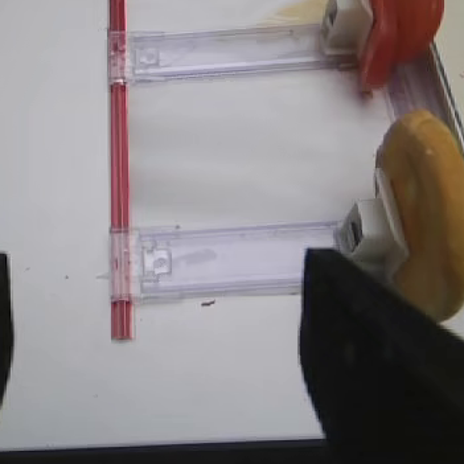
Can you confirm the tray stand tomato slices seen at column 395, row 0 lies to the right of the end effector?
Yep

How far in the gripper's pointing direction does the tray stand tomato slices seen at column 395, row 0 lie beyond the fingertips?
267 mm along the approach axis.

